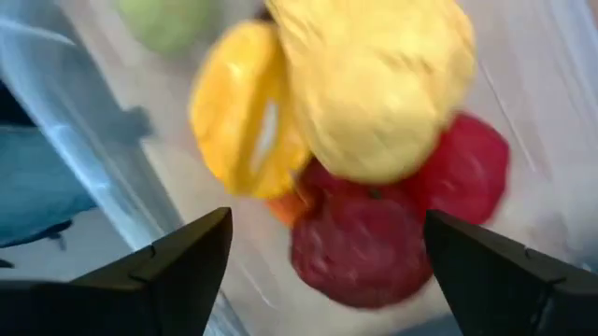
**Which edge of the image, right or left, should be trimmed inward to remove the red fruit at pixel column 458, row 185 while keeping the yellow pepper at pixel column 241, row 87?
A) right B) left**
A

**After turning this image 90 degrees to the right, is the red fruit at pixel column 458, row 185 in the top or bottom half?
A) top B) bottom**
B

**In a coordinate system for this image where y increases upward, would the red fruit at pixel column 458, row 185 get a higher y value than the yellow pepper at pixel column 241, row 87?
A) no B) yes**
A

